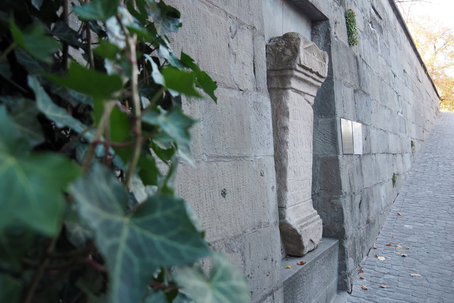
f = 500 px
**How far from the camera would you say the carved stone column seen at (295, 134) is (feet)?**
9.4ft

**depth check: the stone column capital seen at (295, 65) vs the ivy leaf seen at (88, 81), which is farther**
the stone column capital

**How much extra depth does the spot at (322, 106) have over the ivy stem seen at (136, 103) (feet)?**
8.8ft

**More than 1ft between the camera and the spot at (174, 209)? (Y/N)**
Y

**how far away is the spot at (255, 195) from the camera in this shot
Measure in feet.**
6.7ft

